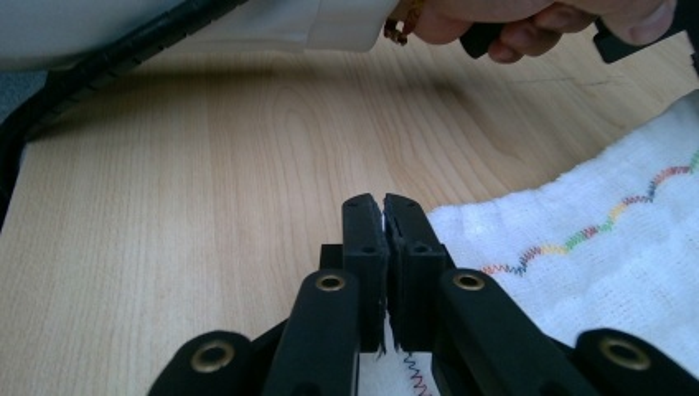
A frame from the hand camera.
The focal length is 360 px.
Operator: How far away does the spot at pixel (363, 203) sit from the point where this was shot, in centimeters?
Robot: Approximately 10.3 centimeters.
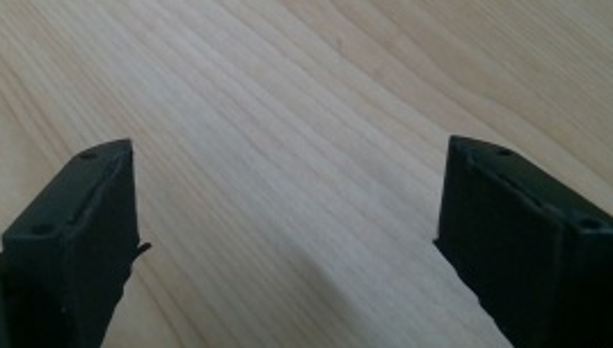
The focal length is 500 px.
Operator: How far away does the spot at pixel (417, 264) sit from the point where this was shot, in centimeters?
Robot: Approximately 14.2 centimeters.
